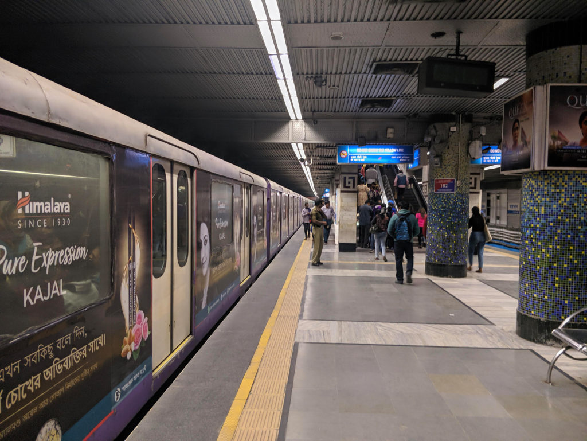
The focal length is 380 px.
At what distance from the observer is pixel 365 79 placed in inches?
281

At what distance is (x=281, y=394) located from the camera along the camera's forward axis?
337cm

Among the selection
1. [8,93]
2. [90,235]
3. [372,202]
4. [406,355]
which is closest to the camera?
[8,93]

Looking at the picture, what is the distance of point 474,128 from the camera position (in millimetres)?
9438

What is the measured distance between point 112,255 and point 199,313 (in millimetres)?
2148

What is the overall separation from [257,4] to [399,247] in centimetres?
545

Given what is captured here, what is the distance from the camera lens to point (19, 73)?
176 centimetres

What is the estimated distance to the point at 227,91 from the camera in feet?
26.2

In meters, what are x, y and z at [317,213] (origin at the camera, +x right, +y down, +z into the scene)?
(0.64, -0.18, 10.00)

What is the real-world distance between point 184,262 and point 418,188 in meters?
14.9

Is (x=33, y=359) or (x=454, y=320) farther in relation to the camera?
(x=454, y=320)

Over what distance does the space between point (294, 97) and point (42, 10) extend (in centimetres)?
486

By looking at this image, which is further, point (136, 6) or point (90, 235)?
point (136, 6)

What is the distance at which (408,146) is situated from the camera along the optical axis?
1071cm

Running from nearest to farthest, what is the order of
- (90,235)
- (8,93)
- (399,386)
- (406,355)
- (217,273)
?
1. (8,93)
2. (90,235)
3. (399,386)
4. (406,355)
5. (217,273)

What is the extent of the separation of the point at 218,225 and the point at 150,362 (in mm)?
2505

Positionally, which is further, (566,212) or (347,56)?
(347,56)

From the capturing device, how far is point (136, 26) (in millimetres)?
4984

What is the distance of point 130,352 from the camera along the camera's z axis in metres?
2.71

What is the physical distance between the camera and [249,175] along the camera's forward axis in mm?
7758

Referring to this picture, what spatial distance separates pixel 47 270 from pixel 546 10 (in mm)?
5538

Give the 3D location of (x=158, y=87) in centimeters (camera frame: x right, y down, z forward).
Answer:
(-270, -266, 767)

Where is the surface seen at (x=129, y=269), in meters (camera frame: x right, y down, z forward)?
(-1.14, 0.34, 2.67)
